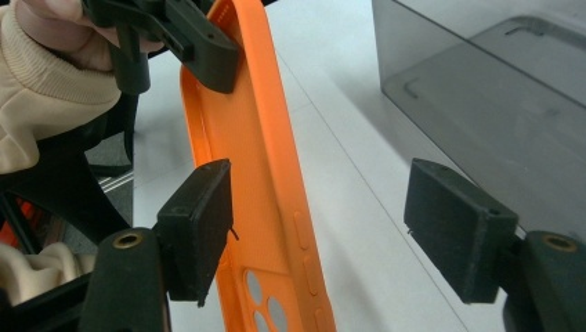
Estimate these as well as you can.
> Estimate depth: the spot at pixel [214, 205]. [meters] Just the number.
0.078
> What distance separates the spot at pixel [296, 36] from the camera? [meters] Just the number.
0.384
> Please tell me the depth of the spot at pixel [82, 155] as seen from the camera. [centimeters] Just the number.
43.2
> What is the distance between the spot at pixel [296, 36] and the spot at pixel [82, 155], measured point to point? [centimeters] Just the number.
34.7
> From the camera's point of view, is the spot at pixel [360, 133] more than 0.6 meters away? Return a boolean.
False
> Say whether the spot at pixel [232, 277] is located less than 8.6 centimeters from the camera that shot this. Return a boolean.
False
